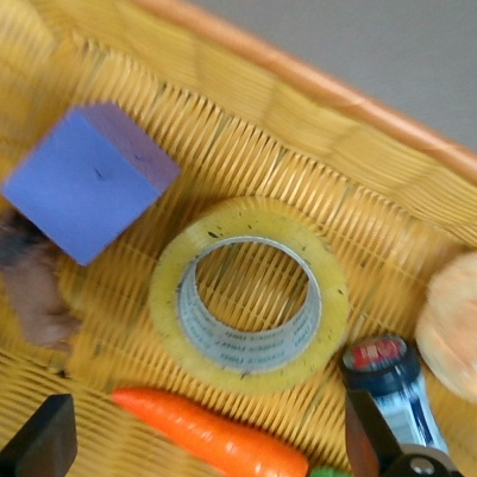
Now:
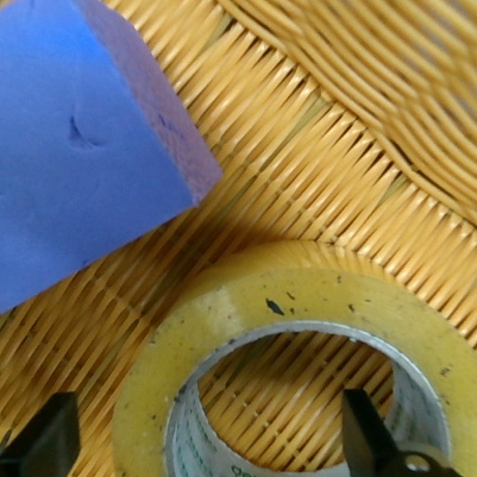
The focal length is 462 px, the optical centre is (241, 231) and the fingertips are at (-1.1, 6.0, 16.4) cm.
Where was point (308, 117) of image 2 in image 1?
[222, 124]
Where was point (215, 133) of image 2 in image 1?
[172, 147]
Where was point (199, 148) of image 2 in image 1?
[161, 162]
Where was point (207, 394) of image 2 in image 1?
[205, 297]
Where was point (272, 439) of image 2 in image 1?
[248, 315]
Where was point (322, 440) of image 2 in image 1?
[277, 309]
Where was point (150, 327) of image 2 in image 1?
[157, 260]
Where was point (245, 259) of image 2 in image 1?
[201, 214]
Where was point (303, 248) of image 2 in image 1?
[237, 200]
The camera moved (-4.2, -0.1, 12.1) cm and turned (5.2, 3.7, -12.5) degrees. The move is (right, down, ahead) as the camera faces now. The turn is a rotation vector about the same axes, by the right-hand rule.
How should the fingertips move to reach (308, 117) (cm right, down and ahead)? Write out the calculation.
In image 1: (222, 124)
Lens distortion: small
With the camera's turn undone = (222, 124) rotated by (-5.2, -3.7, 12.5) degrees = (212, 162)
Shift in x = 212 − 308 = -96 px
Pixels from centre = 212 − 241 = -29 px
Depth = (focal length × move right − pixels from centre × move ahead) / shift = (462 × (-4.2) − (-29) × 12.1) / (-96) = (-1940.4 − (-350.9)) / (-96) = -1589.5 / (-96) = 16.6 cm
Right of the camera = (x − centre x) × depth / focal length = (308 − 241) × 16.6 / 462 = 2.4 cm
Down from the camera = (y − centre y) × depth / focal length = (117 − 231) × 16.6 / 462 = -4.1 cm
Offset = (right, down, depth) − fingertips = (2.4, -4.1, 16.6) − (-1.1, 6.0, 16.4) = (3.5, -10.1, 0.2) cm
Between the fingers? no
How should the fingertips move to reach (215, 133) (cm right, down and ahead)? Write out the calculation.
In image 1: (172, 147)
Lens distortion: small
With the camera's turn undone = (172, 147) rotated by (-5.2, -3.7, 12.5) degrees = (158, 173)
Shift in x = 158 − 215 = -57 px
Pixels from centre = 158 − 241 = -83 px
Depth = (focal length × move right − pixels from centre × move ahead) / shift = (462 × (-4.2) − (-83) × 12.1) / (-57) = (-1940.4 − (-1004.3)) / (-57) = -936.1 / (-57) = 16.4 cm
Right of the camera = (x − centre x) × depth / focal length = (215 − 241) × 16.4 / 462 = -0.9 cm
Down from the camera = (y − centre y) × depth / focal length = (133 − 231) × 16.4 / 462 = -3.5 cm
Offset = (right, down, depth) − fingertips = (-0.9, -3.5, 16.4) − (-1.1, 6.0, 16.4) = (0.2, -9.5, 0.0) cm
Between the fingers? no
